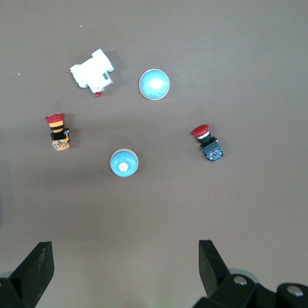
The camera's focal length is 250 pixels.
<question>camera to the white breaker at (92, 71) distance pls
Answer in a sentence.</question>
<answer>The white breaker at (92, 71) has a depth from the camera of 49.1 centimeters.</answer>
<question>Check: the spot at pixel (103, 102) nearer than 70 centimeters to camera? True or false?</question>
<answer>True</answer>
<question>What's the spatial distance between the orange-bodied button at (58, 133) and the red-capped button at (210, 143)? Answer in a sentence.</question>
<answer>The segment joining the orange-bodied button at (58, 133) and the red-capped button at (210, 143) has a length of 32.7 centimeters.</answer>
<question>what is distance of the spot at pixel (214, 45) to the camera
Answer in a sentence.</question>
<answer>Seen from the camera, the spot at pixel (214, 45) lies at a depth of 52.1 centimeters.</answer>
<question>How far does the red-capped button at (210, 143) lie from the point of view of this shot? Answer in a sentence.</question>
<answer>The camera's distance to the red-capped button at (210, 143) comes out to 54.1 centimeters.</answer>
